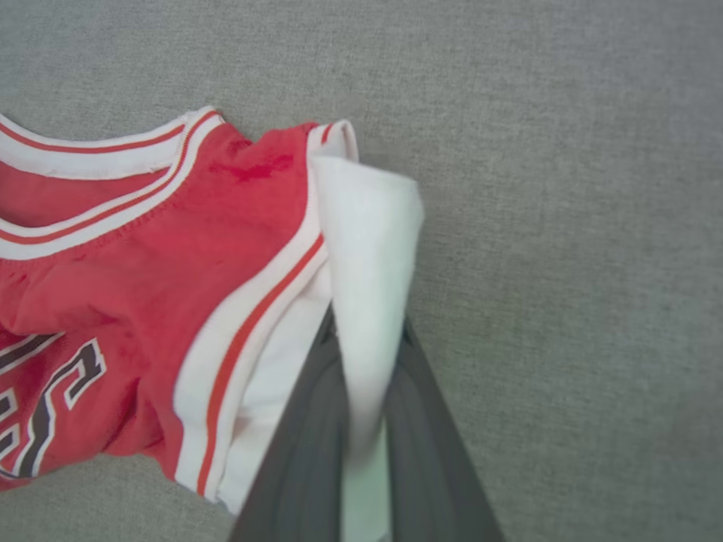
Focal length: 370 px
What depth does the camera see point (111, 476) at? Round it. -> About 16 cm
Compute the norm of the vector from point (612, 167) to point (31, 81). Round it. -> About 30 cm
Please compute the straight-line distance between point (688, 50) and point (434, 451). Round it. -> About 19 cm
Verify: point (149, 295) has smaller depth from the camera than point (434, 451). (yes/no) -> No
